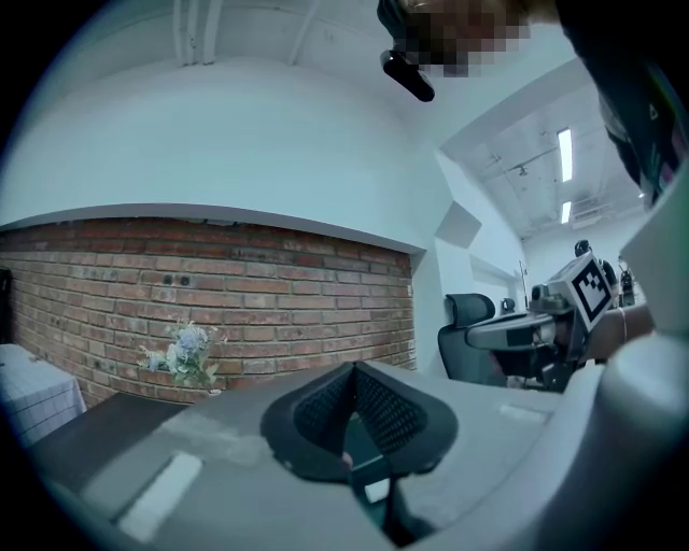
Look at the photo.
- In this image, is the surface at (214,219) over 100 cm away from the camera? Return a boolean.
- false
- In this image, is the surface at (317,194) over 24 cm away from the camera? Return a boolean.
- true
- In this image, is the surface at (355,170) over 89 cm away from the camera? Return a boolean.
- false
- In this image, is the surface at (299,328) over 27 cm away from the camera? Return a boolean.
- true
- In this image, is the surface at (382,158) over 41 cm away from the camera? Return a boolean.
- true
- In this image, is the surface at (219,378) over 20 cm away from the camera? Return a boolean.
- true
